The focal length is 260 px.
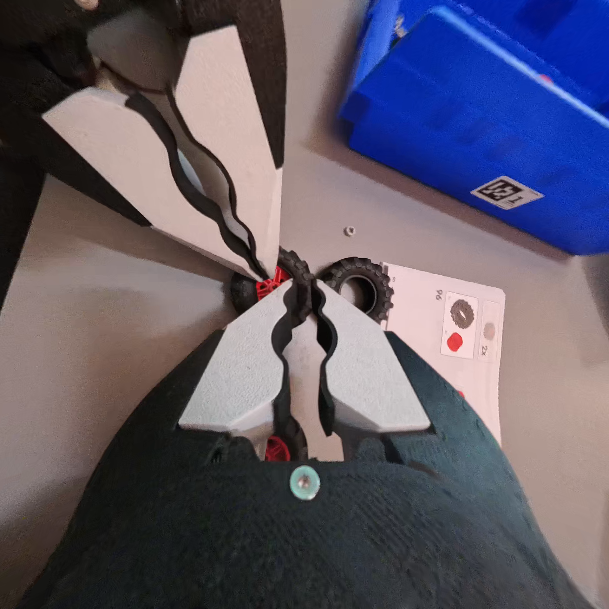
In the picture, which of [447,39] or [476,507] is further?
[447,39]

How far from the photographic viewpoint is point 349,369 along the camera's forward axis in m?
0.079

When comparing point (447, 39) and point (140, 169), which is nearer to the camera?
point (140, 169)

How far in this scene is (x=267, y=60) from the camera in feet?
0.262

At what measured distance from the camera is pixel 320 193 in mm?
200

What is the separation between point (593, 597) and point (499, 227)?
0.364 meters

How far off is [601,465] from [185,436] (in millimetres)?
401

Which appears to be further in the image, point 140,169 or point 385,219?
point 385,219

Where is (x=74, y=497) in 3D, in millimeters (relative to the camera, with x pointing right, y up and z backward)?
(-135, -113, -150)

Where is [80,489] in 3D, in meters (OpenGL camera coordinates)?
(-0.132, -0.109, -0.151)

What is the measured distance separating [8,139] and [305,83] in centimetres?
20.0

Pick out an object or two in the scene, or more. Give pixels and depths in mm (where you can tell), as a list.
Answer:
- white instruction sheet (461, 329): 222 mm
- tyre (278, 445): 160 mm
- blue bin (478, 115): 147 mm
- hub (268, 285)

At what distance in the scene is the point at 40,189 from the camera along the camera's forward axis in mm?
156

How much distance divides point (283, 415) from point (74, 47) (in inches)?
4.56

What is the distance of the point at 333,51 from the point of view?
0.691 ft

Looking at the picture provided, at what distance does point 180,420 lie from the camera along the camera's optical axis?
0.064 m

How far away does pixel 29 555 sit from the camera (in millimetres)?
143

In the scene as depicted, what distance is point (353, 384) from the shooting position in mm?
74
